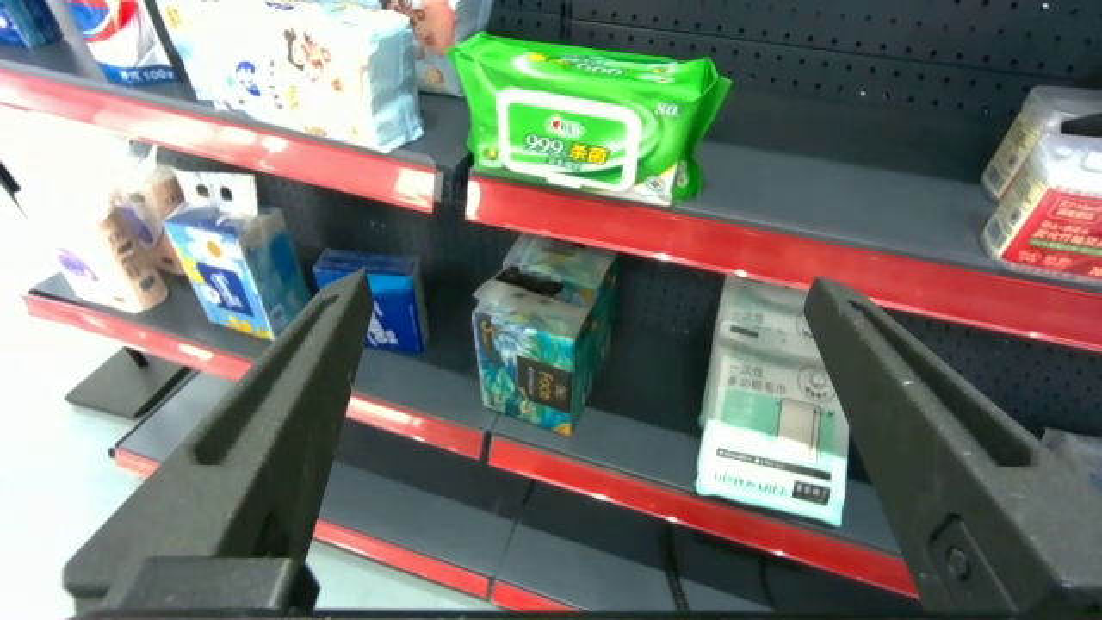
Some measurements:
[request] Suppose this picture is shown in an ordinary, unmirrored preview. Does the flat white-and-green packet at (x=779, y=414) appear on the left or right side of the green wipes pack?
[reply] right
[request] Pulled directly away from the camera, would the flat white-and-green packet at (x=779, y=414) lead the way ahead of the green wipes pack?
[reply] yes
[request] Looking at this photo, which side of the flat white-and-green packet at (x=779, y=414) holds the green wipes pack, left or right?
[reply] left
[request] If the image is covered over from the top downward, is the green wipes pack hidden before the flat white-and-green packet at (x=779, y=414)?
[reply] yes
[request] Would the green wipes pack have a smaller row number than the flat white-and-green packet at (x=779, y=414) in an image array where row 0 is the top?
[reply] yes
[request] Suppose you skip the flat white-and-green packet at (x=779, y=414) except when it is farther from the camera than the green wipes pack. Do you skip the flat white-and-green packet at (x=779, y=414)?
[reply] no
